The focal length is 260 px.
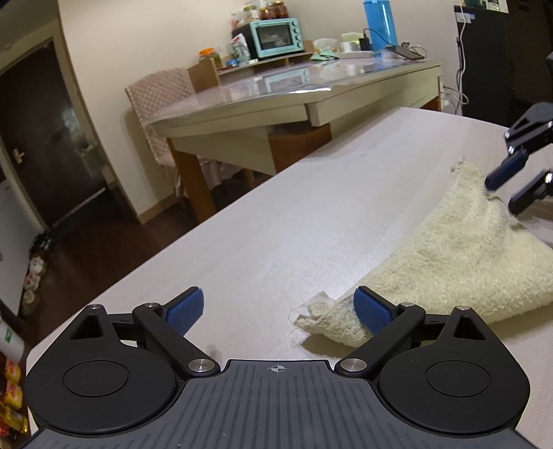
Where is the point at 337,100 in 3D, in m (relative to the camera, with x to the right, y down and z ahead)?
(0.106, -0.223, 0.403)

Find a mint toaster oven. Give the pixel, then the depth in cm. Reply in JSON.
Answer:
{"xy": [275, 35], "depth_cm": 150.7}

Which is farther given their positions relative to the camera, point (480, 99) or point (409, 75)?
point (480, 99)

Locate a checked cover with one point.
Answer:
[162,104]

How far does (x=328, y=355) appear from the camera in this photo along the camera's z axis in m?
0.142

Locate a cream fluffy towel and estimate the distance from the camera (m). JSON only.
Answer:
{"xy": [449, 256], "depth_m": 0.159}

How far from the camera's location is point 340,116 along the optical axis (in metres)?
0.424

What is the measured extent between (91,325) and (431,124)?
0.528 metres

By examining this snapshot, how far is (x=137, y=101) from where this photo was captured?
1256 millimetres

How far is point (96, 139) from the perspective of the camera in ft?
4.459

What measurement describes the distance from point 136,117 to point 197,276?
1.643 meters

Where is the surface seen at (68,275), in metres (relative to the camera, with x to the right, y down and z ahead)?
(-1.561, 0.352, 1.443)

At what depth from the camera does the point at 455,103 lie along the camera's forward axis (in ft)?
3.091

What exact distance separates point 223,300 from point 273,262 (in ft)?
0.177

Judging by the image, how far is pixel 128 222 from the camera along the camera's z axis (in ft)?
5.920

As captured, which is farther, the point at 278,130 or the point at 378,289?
the point at 278,130

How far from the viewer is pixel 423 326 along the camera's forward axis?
0.082 m

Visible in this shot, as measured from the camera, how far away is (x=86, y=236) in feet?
6.039

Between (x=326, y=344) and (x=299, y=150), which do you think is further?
(x=299, y=150)

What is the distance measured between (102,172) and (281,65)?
2214mm

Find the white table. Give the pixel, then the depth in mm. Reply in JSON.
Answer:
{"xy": [277, 225], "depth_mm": 261}
